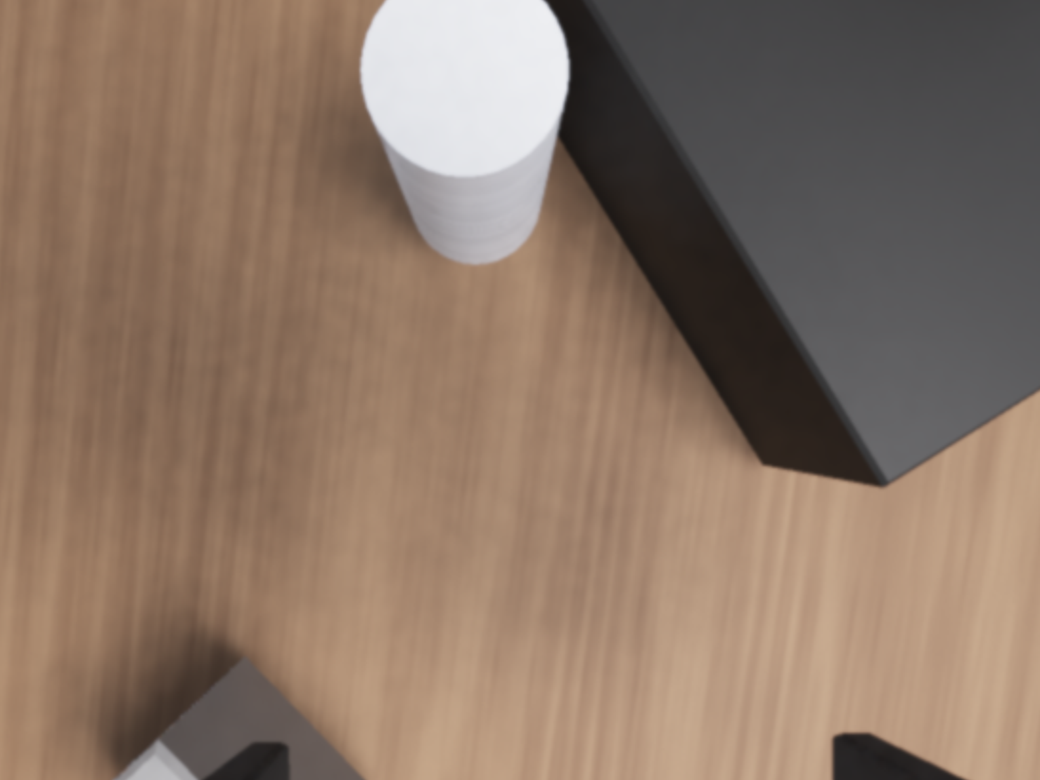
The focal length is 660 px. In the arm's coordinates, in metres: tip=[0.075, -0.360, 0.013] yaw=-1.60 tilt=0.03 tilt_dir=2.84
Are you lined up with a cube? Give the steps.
Cube: at (181, 761)
Going straight down, the gripper lands at: (539, 650)
Gap right in the picture ≈ -0.063 m
Gap up in the picture ≈ -0.004 m
Picture right, in the arm's axes = (cos(yaw), sin(yaw)) = (cos(-1.60), sin(-1.60)) = (-0.029, -1.000)
Picture up, in the arm's axes = (-sin(yaw), cos(yaw)) = (1.000, -0.029)
Move = gap right * picture right + gap up * picture up = -0.063 * (-0.029, -1.000) + (-0.004) * (1.000, -0.029) = (-0.002, 0.063) m
Goal = tip + move = (0.075, -0.360) + (-0.002, 0.063) = (0.073, -0.297) m
Length of the move = sqrt((-0.002)^2 + 0.063^2) = 0.063 m
Lined up (within 0.02 m)? 0.063 >= 0.02, so no
